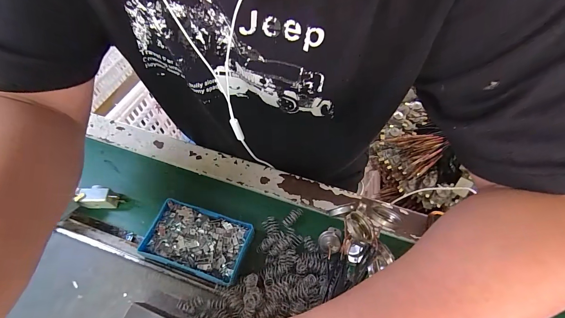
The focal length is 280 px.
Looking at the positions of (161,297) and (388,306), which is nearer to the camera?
(388,306)

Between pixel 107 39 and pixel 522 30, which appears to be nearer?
pixel 522 30

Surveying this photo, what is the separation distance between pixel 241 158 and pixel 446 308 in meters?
0.290

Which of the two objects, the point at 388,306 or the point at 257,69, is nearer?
the point at 388,306

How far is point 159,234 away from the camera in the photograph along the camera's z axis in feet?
1.090

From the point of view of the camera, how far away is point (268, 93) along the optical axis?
0.943ft

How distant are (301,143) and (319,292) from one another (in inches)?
6.84

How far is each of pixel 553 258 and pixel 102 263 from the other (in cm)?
38.4

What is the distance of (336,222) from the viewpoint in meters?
0.345

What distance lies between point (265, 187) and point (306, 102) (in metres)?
0.142

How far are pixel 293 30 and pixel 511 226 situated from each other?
0.666 ft

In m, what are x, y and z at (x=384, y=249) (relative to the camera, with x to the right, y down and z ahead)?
(0.098, 0.087, 0.271)

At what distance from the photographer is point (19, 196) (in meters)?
0.176

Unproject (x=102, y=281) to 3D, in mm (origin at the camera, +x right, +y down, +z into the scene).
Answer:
(-190, 129, 297)

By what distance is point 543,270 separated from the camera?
16.1 centimetres

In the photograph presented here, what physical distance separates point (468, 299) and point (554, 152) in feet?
0.335

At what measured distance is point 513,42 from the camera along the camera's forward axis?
0.529 feet

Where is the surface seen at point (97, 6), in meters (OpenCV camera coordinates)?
(-0.154, -0.127, 0.233)

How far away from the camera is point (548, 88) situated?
0.158m

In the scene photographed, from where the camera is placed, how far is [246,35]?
0.234 metres

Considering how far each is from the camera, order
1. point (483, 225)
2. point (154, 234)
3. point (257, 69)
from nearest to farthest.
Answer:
1. point (483, 225)
2. point (257, 69)
3. point (154, 234)

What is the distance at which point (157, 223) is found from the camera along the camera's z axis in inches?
13.22

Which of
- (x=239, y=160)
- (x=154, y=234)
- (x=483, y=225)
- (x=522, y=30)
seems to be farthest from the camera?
(x=239, y=160)
